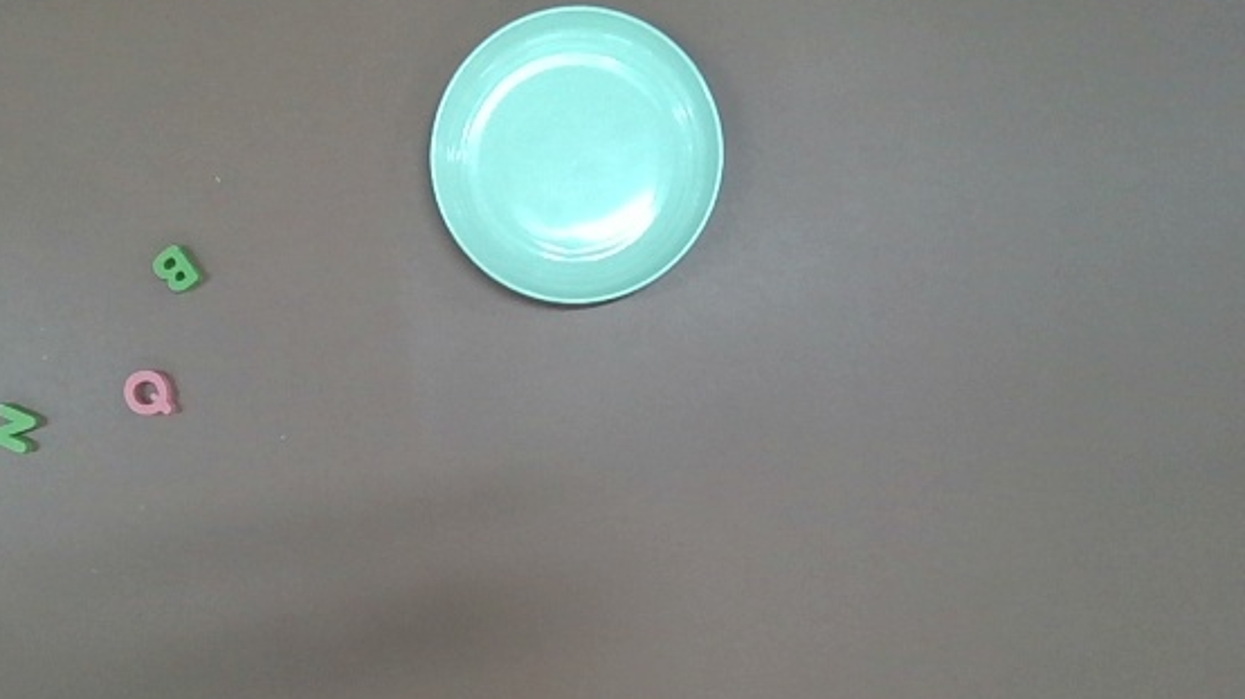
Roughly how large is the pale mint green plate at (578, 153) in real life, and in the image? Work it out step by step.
True size ≈ 19.8 cm
Edges: (472, 259), (680, 50)
Apparent size = √((680 - 472)² + (259 - 50)²) = 295 px
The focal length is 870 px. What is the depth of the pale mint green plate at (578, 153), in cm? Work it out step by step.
Distance from the camera = focal length · true size / apparent size = 870 · 19.8 / 295 = 58.4 cm
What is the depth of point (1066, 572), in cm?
61.7
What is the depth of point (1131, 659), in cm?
62.0
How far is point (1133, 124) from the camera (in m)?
0.588
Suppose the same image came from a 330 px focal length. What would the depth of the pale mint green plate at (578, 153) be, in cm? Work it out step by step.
Distance from the camera = focal length · true size / apparent size = 330 · 19.8 / 295 = 22.1 cm
